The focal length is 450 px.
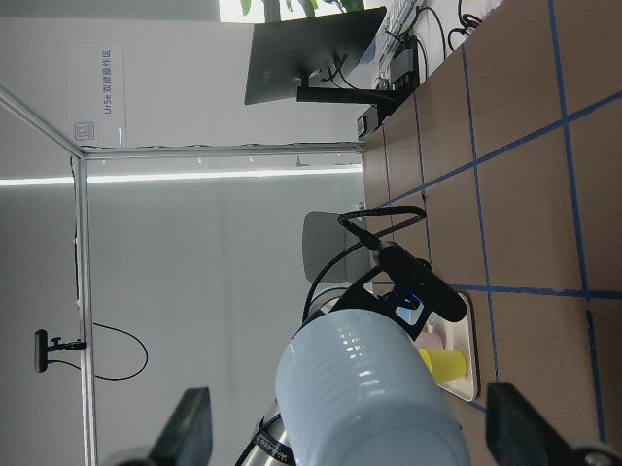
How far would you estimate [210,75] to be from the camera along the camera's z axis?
266.1 cm

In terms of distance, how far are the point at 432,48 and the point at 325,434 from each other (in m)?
1.143

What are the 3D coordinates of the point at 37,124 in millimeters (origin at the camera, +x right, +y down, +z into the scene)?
(-695, -274, 1136)

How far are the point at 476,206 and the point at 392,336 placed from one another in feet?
2.251

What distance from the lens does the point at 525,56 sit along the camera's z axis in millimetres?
704

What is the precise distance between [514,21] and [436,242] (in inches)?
19.05

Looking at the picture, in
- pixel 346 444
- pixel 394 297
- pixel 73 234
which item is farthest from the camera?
pixel 73 234

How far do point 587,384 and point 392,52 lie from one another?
42.91 inches

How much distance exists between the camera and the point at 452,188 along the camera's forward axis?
37.64 inches

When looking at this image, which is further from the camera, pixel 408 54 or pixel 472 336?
pixel 408 54

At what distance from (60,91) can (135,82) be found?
418 millimetres

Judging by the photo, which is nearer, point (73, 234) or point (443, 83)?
point (443, 83)

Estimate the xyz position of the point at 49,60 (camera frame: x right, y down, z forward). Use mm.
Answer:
(-1509, -987, 2571)

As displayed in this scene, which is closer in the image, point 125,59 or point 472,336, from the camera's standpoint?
point 472,336

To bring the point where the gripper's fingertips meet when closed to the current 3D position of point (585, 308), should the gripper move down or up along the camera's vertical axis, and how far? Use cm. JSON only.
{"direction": "down", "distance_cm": 4.4}

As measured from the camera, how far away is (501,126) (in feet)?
2.550

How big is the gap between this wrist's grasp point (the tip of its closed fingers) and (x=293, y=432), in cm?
6.4

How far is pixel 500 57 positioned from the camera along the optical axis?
770mm

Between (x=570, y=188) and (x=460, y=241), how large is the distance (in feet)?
1.061

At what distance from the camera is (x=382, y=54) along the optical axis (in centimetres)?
146.3

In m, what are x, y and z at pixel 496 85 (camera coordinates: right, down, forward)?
(0.318, -0.256, 0.783)

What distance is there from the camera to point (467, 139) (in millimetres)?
885

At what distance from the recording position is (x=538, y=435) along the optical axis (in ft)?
0.370

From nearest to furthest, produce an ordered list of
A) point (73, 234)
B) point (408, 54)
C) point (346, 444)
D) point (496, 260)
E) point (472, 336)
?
point (346, 444) → point (496, 260) → point (472, 336) → point (408, 54) → point (73, 234)

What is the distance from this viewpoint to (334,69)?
130.5 cm

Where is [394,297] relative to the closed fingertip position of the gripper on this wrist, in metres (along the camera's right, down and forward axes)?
(0.055, -0.004, 0.213)

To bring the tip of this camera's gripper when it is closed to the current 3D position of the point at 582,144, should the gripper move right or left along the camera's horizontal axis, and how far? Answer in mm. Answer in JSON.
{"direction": "right", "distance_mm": 346}
